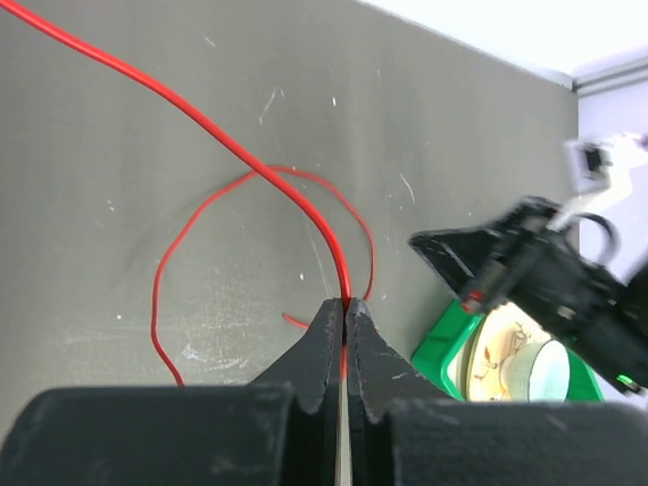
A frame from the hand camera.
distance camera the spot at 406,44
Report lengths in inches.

21.1

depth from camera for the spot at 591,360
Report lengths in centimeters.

29.9

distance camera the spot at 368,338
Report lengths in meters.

0.105

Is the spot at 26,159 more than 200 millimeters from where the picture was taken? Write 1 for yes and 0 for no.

1

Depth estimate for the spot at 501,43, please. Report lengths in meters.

0.643

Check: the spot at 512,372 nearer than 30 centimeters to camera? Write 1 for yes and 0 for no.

0

